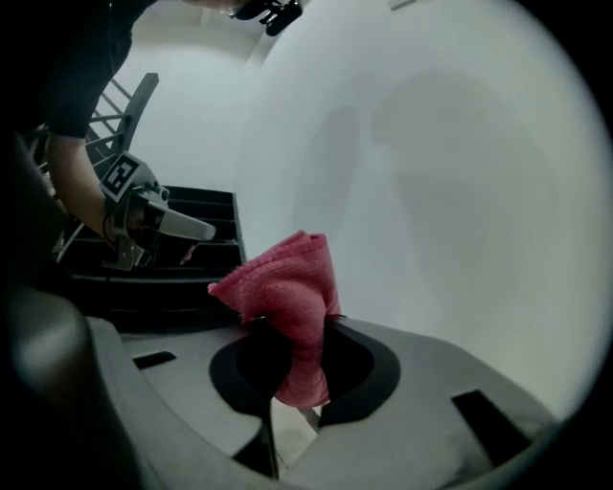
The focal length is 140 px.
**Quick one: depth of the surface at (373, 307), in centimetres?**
20.0 centimetres

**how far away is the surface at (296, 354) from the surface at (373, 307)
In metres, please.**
0.162 metres

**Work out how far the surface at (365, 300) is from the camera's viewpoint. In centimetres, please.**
21.3 centimetres

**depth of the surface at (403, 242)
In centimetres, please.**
16.9 centimetres

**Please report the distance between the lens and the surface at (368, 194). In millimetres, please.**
214 millimetres

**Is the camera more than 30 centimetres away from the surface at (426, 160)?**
No

